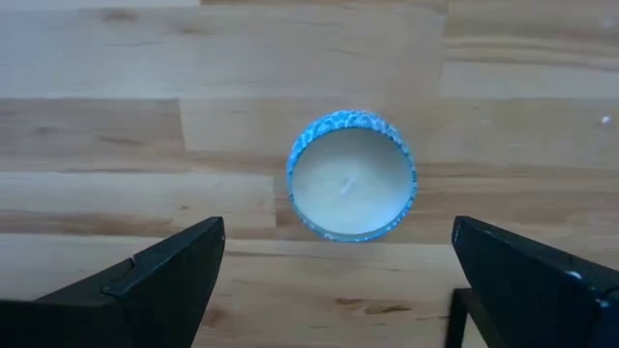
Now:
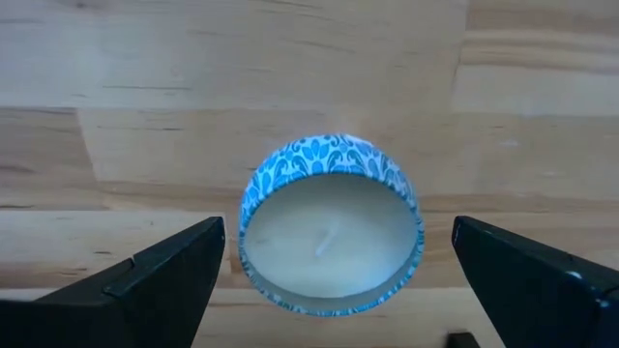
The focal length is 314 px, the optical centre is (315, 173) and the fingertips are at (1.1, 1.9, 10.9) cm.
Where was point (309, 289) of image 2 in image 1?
[335, 223]
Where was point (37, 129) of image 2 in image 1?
[150, 113]
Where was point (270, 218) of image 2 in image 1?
[308, 167]
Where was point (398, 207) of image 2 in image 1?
[398, 157]
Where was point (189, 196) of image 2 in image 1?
[249, 162]
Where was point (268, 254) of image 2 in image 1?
[306, 195]
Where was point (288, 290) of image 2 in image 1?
[320, 224]
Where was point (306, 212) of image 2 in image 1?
[333, 162]
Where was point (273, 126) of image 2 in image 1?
[310, 107]
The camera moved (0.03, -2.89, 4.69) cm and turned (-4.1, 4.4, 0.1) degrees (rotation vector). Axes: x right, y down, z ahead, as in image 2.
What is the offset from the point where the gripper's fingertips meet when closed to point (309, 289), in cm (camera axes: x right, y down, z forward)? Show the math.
Match in image 1: (335, 223)
Lens distortion: small
Corrected for the turn = (335, 223) rotated by (4.1, -4.4, -0.1) degrees = (311, 200)
Parallax in y = 200 - 289 = -89 px
Pixels from centre = 200 - 173 = 27 px
Depth = (focal length · move down - pixels from centre · move ahead) / parallax = (314 · (-2.89) - 27 · 4.69) / (-89) = (-907.46 - 126.63) / (-89) = -1034.09 / (-89) = 11.6 cm
Right of the camera = (x - centre x) · depth / focal length = (309 - 315) · 11.6 / 314 = -0.2 cm
Down from the camera = (y - centre y) · depth / focal length = (289 - 173) · 11.6 / 314 = 4.3 cm
Offset = (right, down, depth) - fingertips = (-0.2, 4.3, 11.6) - (1.1, 1.9, 10.9) = (-1.3, 2.4, 0.7) cm
Is that point where the fingertips would close? no
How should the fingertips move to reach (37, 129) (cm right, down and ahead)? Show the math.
Match in image 1: (150, 113)
Lens distortion: small
Corrected for the turn = (150, 113) rotated by (4.1, -4.4, -0.1) degrees = (115, 86)
Parallax in x = 115 - 37 = 78 px
Pixels from centre = 115 - 315 = -200 px
Depth = (focal length · move right - pixels from centre · move ahead) / parallax = (314 · 0.03 - (-200) · 4.69) / 78 = (9.42 - (-938)) / 78 = 947.42 / 78 = 12.1 cm
Right of the camera ≈ -10.9 cm
Down from the camera ≈ -1.8 cm
Offset = (right, down, depth) - fingertips = (-10.9, -1.8, 12.1) - (1.1, 1.9, 10.9) = (-12.0, -3.7, 1.2) cm
Is that point where the fingertips would close? no
